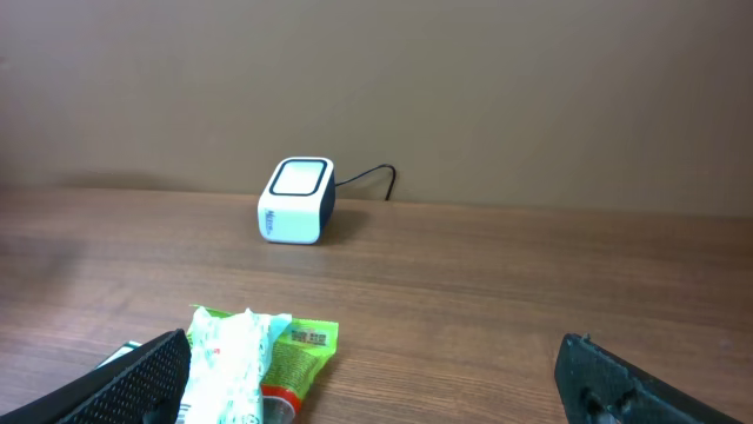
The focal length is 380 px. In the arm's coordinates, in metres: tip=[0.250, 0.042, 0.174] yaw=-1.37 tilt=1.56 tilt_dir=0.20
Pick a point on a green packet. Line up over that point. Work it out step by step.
Green packet: at (304, 348)
Going straight down, the gripper lands: below the image
Gap right in the image ~ -0.066 m
Gap up in the image ~ 0.169 m
Image right, in the arm's axes = (cos(yaw), sin(yaw)) = (cos(-1.37), sin(-1.37)) = (0.199, -0.980)
Image up, in the arm's axes = (-sin(yaw), cos(yaw)) = (0.980, 0.199)
Move = gap right * image right + gap up * image up = -0.066 * (0.199, -0.980) + 0.169 * (0.980, 0.199) = (0.152, 0.098) m
Goal = tip + move = (0.250, 0.042) + (0.152, 0.098) = (0.402, 0.140) m
Length of the move = sqrt(0.152**2 + 0.098**2) = 0.181 m
Lined up to begin with (within 0.02 m)? 0.181 >= 0.02, so no
